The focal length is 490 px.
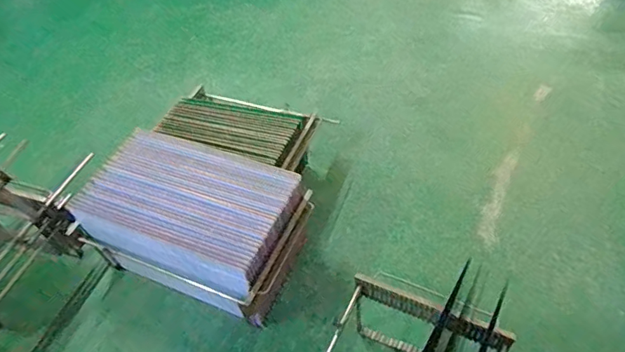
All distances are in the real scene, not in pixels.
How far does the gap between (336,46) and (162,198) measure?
140.2cm

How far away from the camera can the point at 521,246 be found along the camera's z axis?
1717mm

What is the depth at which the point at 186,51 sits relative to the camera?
8.718 ft

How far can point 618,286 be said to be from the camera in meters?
1.60

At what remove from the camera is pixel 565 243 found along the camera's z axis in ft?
5.56

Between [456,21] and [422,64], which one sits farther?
[456,21]

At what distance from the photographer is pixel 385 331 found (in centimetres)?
154.6

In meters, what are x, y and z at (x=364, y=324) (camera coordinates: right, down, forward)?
(0.166, 0.471, 1.550)

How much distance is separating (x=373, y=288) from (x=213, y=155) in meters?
0.65

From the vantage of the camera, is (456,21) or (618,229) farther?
(456,21)

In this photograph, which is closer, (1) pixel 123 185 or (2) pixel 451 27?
(1) pixel 123 185

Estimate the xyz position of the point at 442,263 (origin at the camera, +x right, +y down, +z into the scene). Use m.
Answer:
(0.472, 0.317, 1.780)

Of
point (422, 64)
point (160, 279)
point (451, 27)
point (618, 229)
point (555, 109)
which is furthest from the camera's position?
point (451, 27)

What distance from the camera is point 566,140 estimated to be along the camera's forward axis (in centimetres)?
201.9

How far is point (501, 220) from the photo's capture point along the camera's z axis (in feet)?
5.91

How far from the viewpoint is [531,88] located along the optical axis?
7.417ft

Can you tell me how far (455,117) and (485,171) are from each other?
317 millimetres

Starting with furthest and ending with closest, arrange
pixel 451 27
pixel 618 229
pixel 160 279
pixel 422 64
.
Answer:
pixel 451 27
pixel 422 64
pixel 618 229
pixel 160 279

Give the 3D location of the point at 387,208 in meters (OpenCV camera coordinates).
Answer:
(0.278, 0.119, 1.823)

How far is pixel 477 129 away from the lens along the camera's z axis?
209.5 centimetres

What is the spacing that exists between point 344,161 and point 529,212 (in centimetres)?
72.5

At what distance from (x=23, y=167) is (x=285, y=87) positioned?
47.42 inches

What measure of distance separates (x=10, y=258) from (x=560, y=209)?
6.020ft
